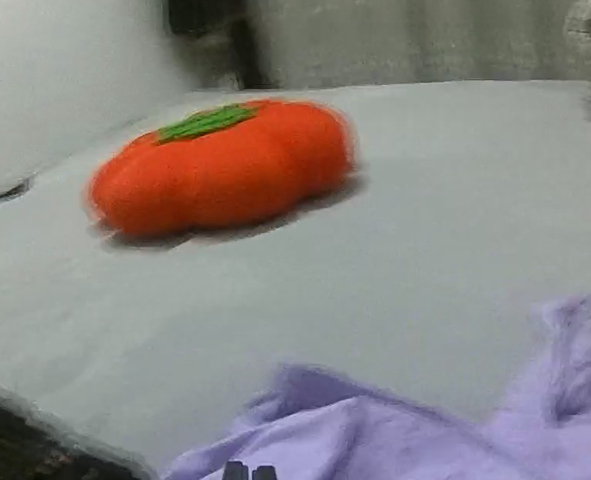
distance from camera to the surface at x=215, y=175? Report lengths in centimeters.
63.2 cm
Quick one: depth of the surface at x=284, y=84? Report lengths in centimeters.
285.9 cm
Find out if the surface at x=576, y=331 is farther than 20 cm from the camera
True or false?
true
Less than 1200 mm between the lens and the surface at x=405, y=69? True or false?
false
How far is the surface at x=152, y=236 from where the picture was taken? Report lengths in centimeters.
67.9 cm
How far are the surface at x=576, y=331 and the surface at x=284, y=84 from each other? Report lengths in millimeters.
2678 mm
